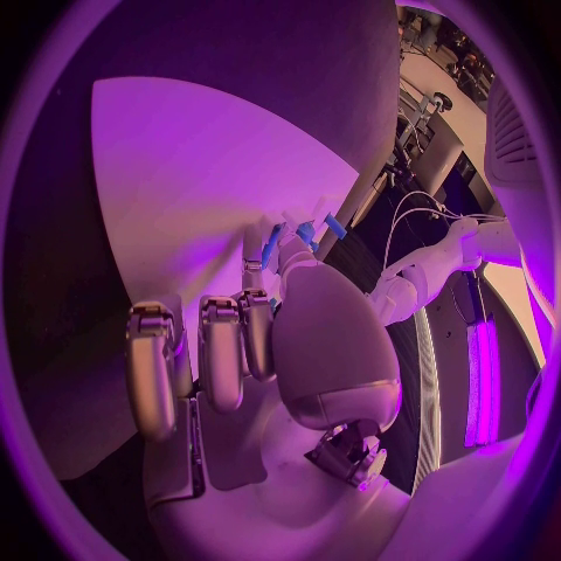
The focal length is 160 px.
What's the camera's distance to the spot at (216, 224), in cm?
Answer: The depth is 9.8 centimetres.
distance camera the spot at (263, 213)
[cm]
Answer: 13.1 centimetres or so.
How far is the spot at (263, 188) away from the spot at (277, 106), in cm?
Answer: Straight line: 4.9 centimetres.
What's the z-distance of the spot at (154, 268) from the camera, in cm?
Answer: The depth is 7.6 centimetres.
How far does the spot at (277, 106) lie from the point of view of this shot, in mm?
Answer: I'd say 69 millimetres.
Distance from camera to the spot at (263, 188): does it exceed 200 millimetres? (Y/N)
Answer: N
